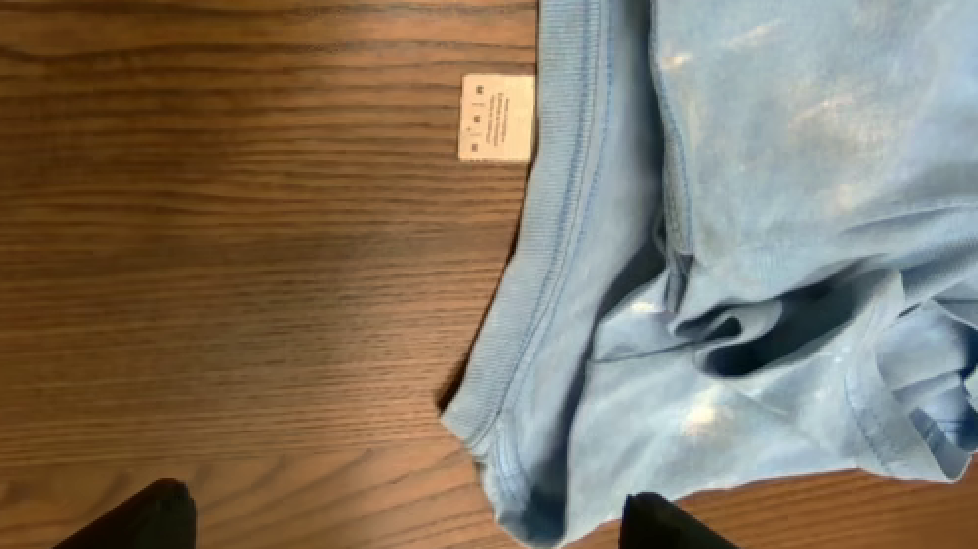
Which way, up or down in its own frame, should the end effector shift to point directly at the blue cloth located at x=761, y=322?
Down
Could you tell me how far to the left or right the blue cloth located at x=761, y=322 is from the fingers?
Right 12.6 centimetres
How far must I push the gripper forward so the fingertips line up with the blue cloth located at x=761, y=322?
Approx. 13.0 centimetres
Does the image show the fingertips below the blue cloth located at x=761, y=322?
Yes
